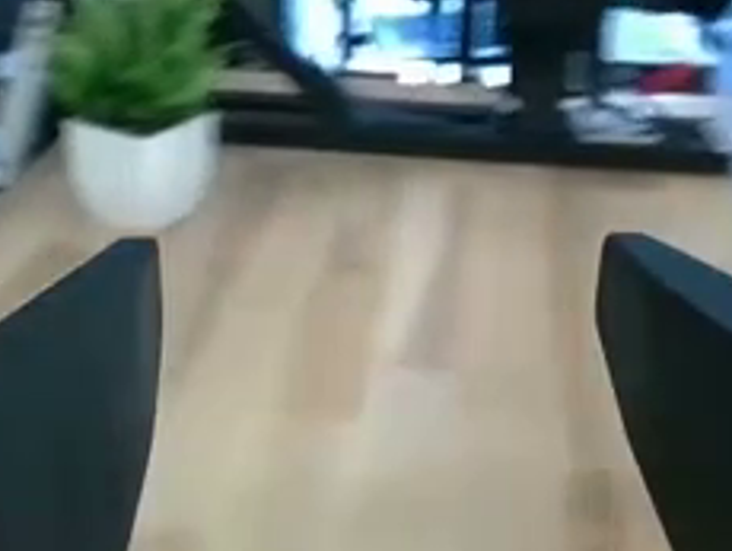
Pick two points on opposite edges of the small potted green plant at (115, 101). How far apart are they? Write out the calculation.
Physical span: about 9.4 cm
Endpoints: (58, 101), (211, 101)
Span in pixels = 211 - 58 = 153 px
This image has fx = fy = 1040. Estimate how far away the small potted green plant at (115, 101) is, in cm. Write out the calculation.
Depth = focal length * physical span / span in pixels = 1040 * 9.4 / 153 = 63.9 cm
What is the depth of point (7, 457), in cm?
6.5
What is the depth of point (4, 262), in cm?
60.8
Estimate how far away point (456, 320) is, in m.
0.538
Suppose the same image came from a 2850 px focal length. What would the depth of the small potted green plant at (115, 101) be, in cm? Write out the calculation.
Depth = focal length * physical span / span in pixels = 2850 * 9.4 / 153 = 175.1 cm
